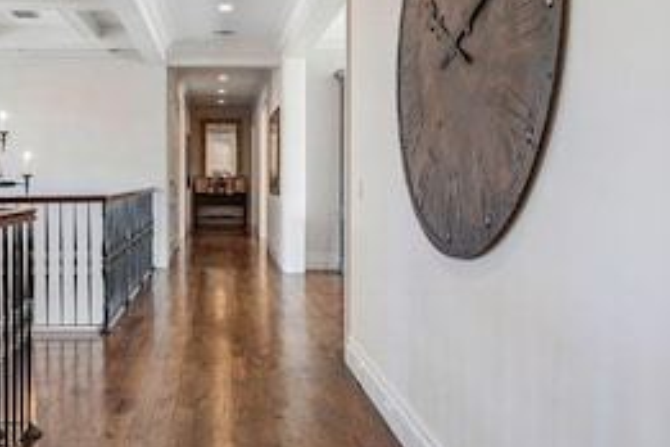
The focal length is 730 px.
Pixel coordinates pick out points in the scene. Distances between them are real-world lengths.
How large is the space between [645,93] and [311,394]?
2.67m

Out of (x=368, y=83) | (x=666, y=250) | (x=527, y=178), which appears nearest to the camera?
(x=666, y=250)

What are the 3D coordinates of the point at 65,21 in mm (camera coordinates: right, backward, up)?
(-2891, -7334, 2152)

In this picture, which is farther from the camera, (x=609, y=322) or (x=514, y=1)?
(x=514, y=1)

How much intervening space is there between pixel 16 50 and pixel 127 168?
1902 mm

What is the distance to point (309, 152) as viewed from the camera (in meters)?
8.10

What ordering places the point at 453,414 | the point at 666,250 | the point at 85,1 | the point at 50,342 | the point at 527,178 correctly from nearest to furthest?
the point at 666,250 < the point at 527,178 < the point at 453,414 < the point at 50,342 < the point at 85,1

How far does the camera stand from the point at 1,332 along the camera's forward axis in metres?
2.76

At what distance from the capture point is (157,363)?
421 cm

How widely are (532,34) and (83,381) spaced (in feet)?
9.94

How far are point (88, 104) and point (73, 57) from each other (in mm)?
586

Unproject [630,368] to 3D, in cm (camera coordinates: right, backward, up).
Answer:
(54, -151, -27)

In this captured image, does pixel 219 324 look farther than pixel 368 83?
Yes

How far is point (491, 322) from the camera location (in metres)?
2.18

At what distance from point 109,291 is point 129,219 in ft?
4.23

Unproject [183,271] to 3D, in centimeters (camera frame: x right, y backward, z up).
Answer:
(-177, -821, -53)

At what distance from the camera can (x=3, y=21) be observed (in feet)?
24.6

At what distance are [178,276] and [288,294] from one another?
175 centimetres

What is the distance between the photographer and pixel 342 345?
15.4 feet

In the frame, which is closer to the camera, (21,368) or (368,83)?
(21,368)

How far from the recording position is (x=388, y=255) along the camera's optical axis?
3.33 metres

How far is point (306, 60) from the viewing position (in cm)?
786

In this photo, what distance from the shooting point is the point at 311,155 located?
319 inches
